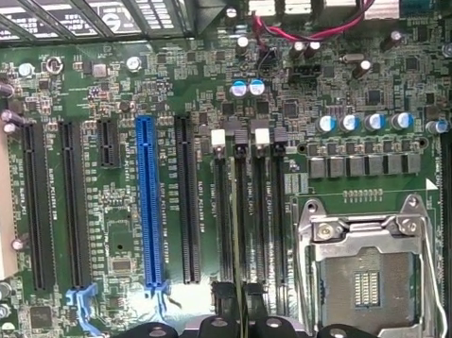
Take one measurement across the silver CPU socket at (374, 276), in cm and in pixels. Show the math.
Real size ≈ 7.6 cm
Opposite edges: (295, 280), (436, 274)
Apparent size = √((436 − 295)² + (280 − 274)²) = 141 px
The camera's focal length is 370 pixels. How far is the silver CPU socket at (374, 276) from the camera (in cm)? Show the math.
Distance = focal length × real size / apparent size = 370 × 7.6 / 141 = 19.9 cm
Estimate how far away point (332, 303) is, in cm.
20.4
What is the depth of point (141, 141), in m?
0.19
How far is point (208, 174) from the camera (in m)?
0.20
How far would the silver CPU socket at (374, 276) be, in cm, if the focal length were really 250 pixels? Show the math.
Distance = focal length × real size / apparent size = 250 × 7.6 / 141 = 13.5 cm
